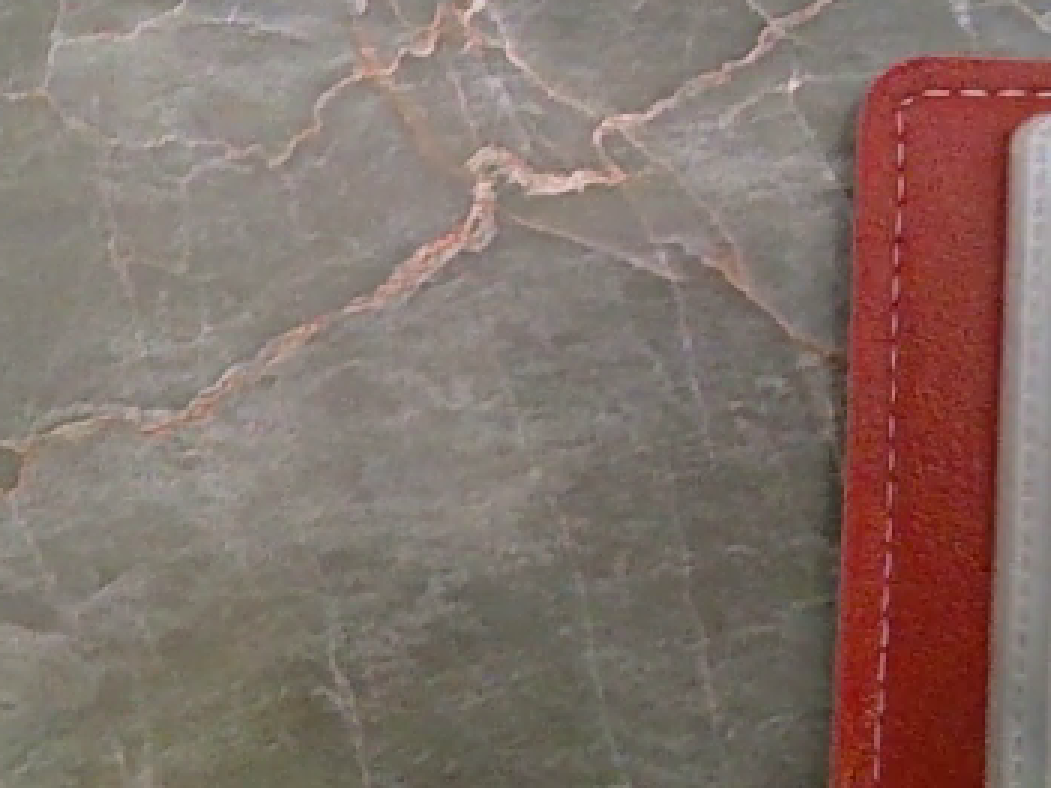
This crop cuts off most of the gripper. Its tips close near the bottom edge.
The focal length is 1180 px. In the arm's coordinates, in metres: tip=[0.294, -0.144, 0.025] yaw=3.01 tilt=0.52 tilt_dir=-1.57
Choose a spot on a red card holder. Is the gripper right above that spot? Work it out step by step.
Red card holder: at (941, 118)
Going straight down, the gripper lands at: (521, 700)
Offset right in the image ≈ 0.039 m
Offset up in the image ≈ 0.053 m
Image right, in the arm's axes = (cos(yaw), sin(yaw)) = (cos(3.01), sin(3.01)) = (-0.991, 0.131)
Image up, in the arm's axes = (-sin(yaw), cos(yaw)) = (-0.131, -0.991)
Move = offset right × image right + offset up × image up = 0.039 × (-0.991, 0.131) + 0.053 × (-0.131, -0.991) = (-0.046, -0.047) m
Goal = tip + move = (0.294, -0.144) + (-0.046, -0.047) = (0.248, -0.191) m
Distance to move = √((-0.046)² + (-0.047)²) = 0.066 m
Lined up (within 0.02 m)? 0.066 ≥ 0.02, so no
